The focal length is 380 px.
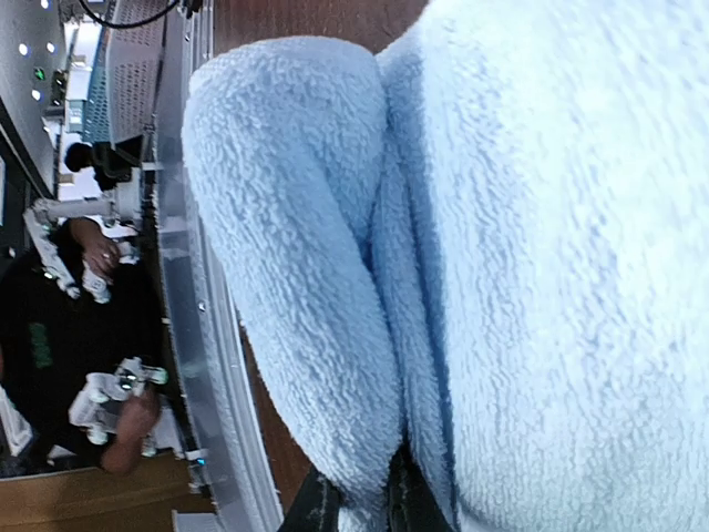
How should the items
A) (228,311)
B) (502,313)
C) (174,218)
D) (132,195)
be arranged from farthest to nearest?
1. (132,195)
2. (174,218)
3. (228,311)
4. (502,313)

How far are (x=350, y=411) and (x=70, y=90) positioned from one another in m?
3.996

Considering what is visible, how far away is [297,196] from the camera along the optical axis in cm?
6.8

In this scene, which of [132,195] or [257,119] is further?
[132,195]

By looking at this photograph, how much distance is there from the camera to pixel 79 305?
2.464ft

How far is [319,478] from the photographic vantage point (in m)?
0.075

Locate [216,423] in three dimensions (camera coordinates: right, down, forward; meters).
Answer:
(-0.162, 0.181, 0.378)

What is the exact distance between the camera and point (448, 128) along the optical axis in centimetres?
7.0

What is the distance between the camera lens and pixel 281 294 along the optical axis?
6.9cm

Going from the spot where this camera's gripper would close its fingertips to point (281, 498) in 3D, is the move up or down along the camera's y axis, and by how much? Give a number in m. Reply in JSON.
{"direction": "down", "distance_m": 0.112}

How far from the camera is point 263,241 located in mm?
68

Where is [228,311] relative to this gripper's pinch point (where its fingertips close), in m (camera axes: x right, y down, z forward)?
(-0.095, -0.020, 0.163)

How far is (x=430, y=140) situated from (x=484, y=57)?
2.1 centimetres

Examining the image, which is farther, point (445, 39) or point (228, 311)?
point (228, 311)

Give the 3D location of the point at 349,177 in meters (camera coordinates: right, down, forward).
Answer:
(-0.002, -0.018, 0.076)

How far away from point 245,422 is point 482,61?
284 mm

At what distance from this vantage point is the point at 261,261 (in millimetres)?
69

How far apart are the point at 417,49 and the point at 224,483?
55.5 cm

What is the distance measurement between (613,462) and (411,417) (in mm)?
42

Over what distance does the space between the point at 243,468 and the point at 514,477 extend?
30.7cm

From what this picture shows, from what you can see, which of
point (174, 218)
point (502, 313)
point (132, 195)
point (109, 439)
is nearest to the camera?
point (502, 313)

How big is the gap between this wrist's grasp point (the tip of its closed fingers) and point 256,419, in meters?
0.174

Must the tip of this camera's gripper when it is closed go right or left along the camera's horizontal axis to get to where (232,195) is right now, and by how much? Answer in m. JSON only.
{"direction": "left", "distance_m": 0.026}

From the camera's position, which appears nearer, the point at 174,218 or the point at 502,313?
the point at 502,313

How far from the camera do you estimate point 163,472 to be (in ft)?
6.918

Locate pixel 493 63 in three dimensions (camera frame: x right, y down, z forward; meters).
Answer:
(0.025, -0.037, 0.061)

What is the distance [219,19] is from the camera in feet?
0.786
